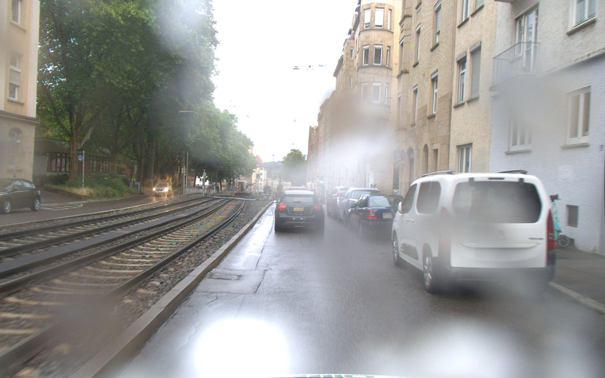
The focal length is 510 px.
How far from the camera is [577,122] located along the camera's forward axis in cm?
1294

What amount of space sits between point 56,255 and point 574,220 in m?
11.7

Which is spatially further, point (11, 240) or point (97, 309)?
point (11, 240)

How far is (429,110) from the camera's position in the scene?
25793mm

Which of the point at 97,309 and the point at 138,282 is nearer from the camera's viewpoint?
the point at 97,309

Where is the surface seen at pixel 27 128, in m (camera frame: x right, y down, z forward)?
(-16.96, -3.36, 30.88)

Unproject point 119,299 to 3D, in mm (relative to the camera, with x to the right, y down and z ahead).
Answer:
(-2437, 1408, 6610)

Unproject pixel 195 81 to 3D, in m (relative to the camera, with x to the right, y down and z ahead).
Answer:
(-9.25, -8.20, 41.96)

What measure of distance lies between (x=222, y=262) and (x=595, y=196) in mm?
8456

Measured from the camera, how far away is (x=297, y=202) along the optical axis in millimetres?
17159

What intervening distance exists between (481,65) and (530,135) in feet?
15.5

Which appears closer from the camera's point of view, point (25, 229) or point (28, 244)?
point (28, 244)

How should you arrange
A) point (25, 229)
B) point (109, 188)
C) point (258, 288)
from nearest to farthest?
point (258, 288) → point (25, 229) → point (109, 188)

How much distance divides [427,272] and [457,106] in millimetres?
14822

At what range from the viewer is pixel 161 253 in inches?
455

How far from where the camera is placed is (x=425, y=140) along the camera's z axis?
2634cm

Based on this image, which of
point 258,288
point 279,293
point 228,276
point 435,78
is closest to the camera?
point 279,293

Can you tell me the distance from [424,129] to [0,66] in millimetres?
23135

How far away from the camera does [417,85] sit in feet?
94.2

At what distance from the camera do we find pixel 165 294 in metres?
6.55

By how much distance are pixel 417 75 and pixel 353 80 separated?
31.7 metres

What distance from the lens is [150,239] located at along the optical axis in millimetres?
13790

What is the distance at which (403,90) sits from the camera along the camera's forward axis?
30.9m
